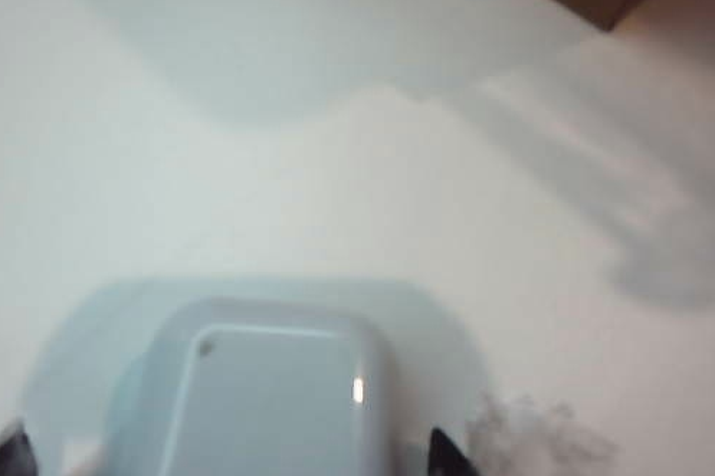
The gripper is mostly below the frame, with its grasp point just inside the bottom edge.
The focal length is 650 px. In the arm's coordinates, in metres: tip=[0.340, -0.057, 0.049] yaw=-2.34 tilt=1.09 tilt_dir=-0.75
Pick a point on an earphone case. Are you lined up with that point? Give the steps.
Earphone case: at (259, 429)
Going straight down, the gripper lands at: (229, 456)
Offset right in the image ≈ 0.004 m
Offset up in the image ≈ 0.004 m
Image right, in the arm's axes = (cos(yaw), sin(yaw)) = (cos(-2.34), sin(-2.34)) = (-0.696, -0.718)
Image up, in the arm's axes = (-sin(yaw), cos(yaw)) = (0.718, -0.696)
Move = offset right * image right + offset up * image up = 0.004 * (-0.696, -0.718) + 0.004 * (0.718, -0.696) = (0.000, -0.006) m
Goal = tip + move = (0.340, -0.057) + (0.000, -0.006) = (0.340, -0.063) m
Distance to move = sqrt(0.000^2 + (-0.006)^2) = 0.006 m
Lined up (within 0.02 m)? 0.006 < 0.02, so yes
